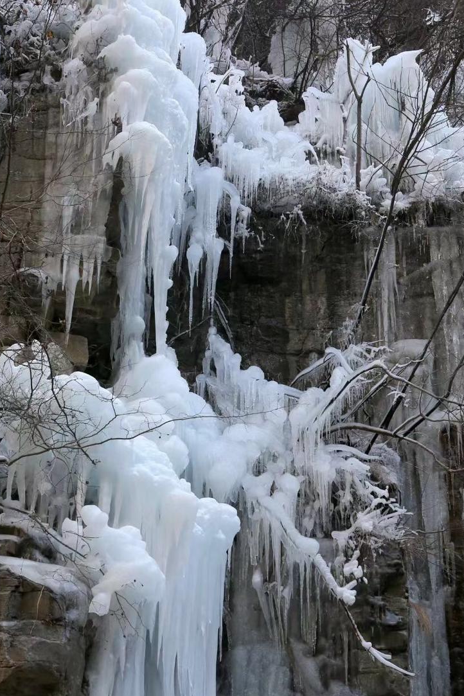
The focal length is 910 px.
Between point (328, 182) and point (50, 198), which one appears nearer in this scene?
point (50, 198)

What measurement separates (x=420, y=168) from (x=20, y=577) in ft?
23.8

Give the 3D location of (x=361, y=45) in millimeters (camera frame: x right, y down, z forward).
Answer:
(1548, -3607, 10914)

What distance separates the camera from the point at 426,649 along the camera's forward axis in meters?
8.34

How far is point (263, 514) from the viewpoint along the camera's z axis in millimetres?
7668

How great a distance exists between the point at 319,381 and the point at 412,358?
1.09m

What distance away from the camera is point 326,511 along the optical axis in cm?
797

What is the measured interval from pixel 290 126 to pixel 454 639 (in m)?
6.56

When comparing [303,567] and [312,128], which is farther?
[312,128]

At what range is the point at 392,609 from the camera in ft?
24.5

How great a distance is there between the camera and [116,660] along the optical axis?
18.6 feet

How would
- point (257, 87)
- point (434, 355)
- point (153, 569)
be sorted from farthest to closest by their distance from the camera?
point (257, 87), point (434, 355), point (153, 569)

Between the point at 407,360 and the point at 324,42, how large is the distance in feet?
22.0

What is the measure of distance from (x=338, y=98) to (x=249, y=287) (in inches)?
109

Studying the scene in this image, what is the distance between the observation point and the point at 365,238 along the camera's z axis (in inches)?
398

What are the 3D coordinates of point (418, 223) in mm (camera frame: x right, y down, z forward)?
(2095, -1403, 10222)

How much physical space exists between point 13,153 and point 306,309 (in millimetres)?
3463

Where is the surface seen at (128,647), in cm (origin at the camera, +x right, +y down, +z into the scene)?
(-66, 193, 583)

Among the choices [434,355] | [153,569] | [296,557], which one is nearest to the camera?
[153,569]

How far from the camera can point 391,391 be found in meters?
8.66

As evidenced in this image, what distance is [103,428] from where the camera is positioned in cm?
607

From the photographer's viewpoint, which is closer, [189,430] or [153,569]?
[153,569]

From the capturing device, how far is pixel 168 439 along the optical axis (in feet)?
22.7
